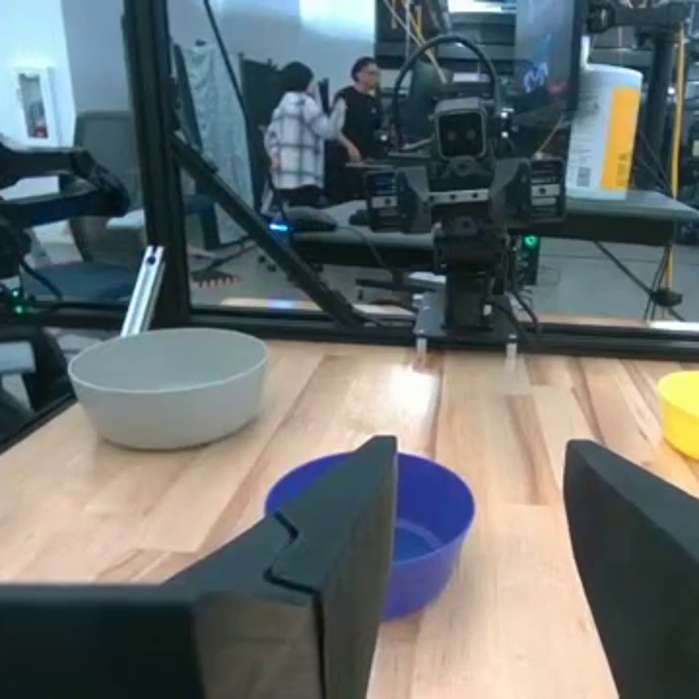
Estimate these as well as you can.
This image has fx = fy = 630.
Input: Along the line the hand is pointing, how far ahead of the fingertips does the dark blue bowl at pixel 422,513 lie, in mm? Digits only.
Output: 247
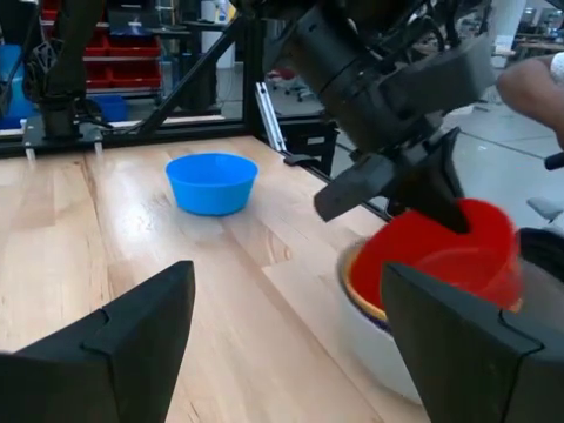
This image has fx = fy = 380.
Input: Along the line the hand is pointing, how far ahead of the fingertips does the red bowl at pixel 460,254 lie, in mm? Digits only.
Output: 171
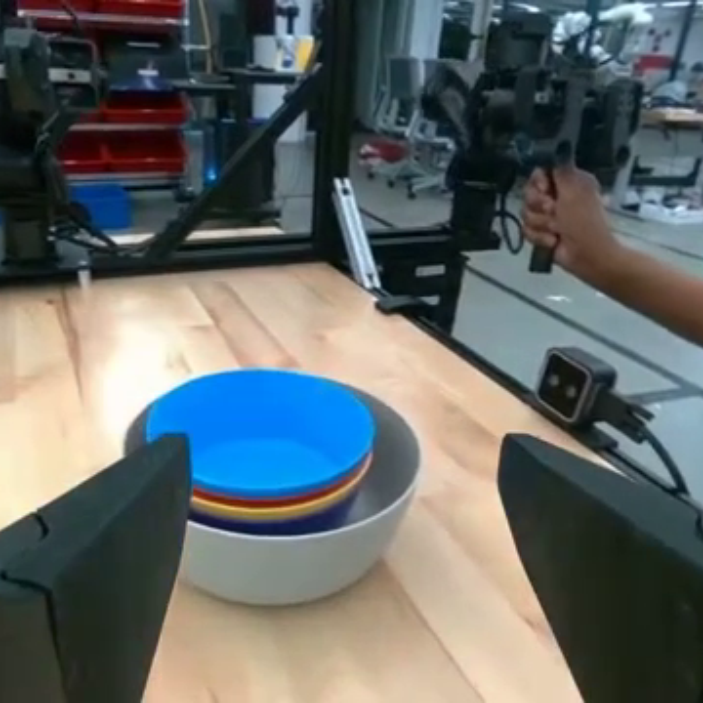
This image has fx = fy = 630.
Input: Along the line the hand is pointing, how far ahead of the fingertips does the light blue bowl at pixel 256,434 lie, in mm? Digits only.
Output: 241
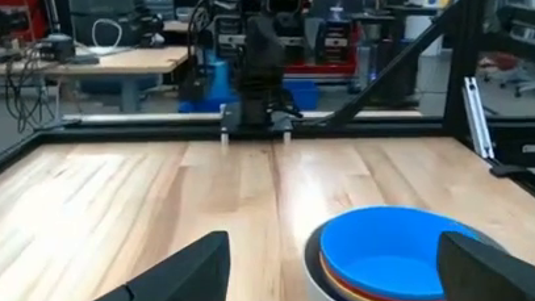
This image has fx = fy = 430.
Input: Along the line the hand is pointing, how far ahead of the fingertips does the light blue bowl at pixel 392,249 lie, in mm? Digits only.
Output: 217
